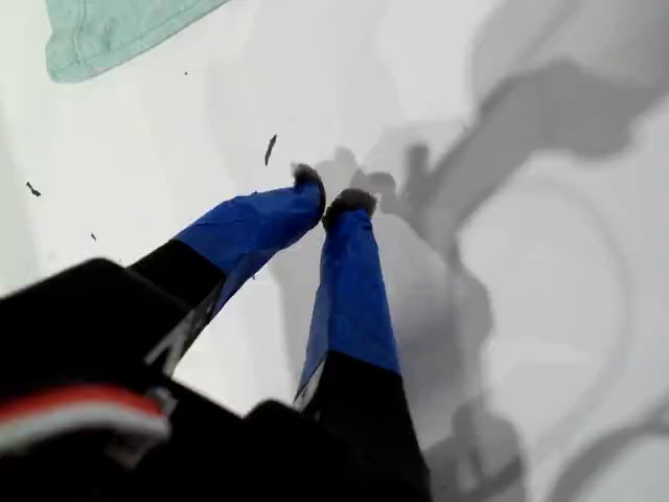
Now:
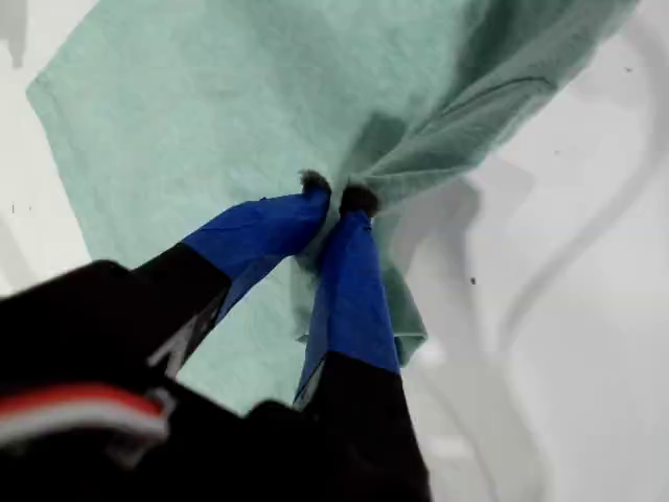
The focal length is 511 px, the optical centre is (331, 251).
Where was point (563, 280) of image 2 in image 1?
out of view
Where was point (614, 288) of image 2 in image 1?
out of view
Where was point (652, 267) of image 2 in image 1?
out of view
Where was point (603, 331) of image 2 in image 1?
out of view
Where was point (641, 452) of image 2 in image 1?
out of view
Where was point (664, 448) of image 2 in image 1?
out of view
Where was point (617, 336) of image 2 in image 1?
out of view
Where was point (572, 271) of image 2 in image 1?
out of view
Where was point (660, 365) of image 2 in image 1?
out of view
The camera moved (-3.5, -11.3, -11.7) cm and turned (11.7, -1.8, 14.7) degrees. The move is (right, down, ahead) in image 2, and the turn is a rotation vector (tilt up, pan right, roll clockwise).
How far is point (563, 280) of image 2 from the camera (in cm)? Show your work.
In image 1: out of view, so can't triangulate
Depth by eye ~ 20.4 cm
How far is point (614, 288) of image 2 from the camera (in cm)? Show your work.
In image 1: out of view, so can't triangulate
Depth by eye ~ 19.6 cm
